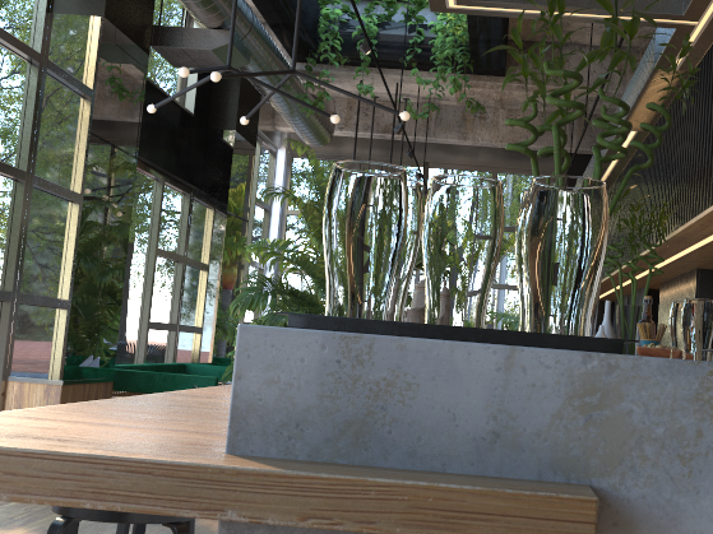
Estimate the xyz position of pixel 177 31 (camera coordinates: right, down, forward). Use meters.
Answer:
(-1.37, -1.82, 8.86)

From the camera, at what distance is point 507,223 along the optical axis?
51.6ft

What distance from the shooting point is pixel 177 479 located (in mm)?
1216

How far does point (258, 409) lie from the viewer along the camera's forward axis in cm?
133

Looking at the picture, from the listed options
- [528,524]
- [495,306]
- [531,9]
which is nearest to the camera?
[528,524]

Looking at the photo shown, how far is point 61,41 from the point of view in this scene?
7955mm

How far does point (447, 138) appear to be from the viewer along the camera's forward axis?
1502cm

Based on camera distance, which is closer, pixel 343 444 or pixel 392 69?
pixel 343 444

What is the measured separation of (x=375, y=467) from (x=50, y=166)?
6.98 m

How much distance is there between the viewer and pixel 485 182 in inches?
55.3

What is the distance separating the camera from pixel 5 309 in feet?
25.5

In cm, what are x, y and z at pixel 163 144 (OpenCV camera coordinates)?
(-175, -112, 1050)

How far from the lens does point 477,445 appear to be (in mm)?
1298

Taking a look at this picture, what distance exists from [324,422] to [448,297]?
221 millimetres

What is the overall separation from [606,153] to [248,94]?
6.89 meters

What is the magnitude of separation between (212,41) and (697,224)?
13.7 ft

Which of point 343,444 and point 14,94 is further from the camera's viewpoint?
point 14,94

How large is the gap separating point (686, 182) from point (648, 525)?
235 inches

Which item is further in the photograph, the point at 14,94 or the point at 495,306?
the point at 495,306

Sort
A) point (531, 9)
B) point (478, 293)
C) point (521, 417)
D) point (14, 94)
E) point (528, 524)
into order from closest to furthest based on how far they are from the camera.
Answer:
point (528, 524), point (521, 417), point (478, 293), point (531, 9), point (14, 94)

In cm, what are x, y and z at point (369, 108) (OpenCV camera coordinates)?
(17, -212, 1518)

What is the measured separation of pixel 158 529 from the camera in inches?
270

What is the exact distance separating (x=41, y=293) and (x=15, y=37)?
170 cm
